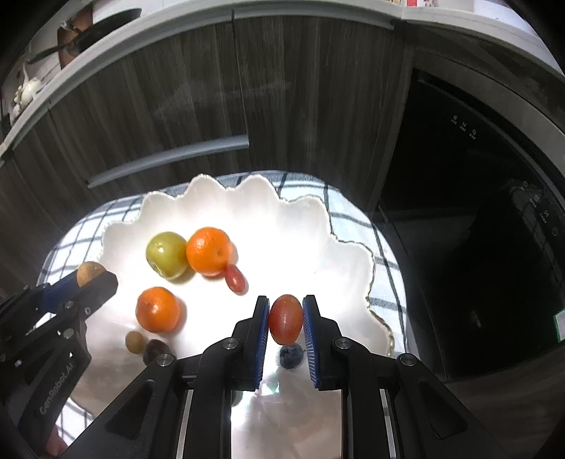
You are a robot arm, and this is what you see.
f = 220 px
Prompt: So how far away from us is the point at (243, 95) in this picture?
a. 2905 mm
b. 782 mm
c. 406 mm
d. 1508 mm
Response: c.

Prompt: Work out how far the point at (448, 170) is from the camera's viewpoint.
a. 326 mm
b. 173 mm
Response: a.

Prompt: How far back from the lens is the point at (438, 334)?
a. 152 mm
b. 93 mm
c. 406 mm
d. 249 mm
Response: c.

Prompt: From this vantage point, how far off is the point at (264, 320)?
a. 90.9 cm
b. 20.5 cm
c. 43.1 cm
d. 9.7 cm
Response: d.

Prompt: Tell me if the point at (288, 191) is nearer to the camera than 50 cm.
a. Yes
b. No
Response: a.

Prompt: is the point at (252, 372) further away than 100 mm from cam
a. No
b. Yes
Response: a.

